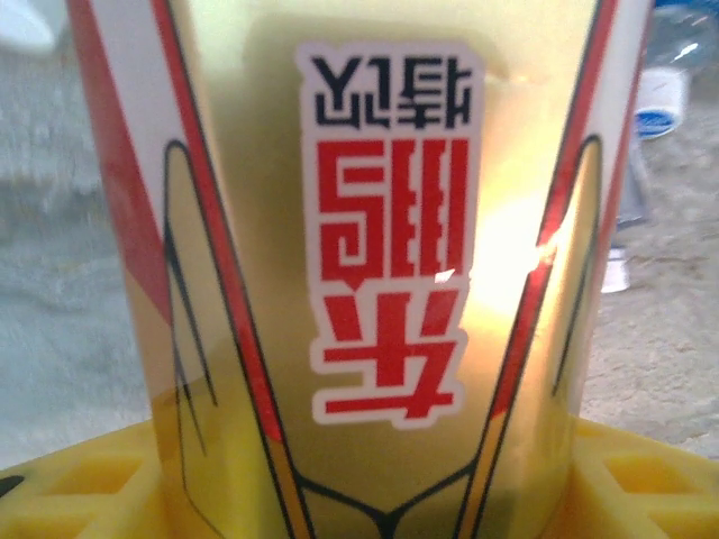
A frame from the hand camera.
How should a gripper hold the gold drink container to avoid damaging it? Grip its sides gently, without crushing
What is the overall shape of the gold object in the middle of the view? Roughly cylindrical
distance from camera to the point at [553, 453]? The range from the camera to the point at [553, 453] is 0.061 m.
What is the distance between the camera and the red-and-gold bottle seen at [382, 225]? The distance between the lens and the red-and-gold bottle seen at [382, 225] is 0.048 m.
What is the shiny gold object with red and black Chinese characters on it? It is a drink container, apparently for an energy drink.
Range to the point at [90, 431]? The depth of the point at [90, 431] is 0.165 m.
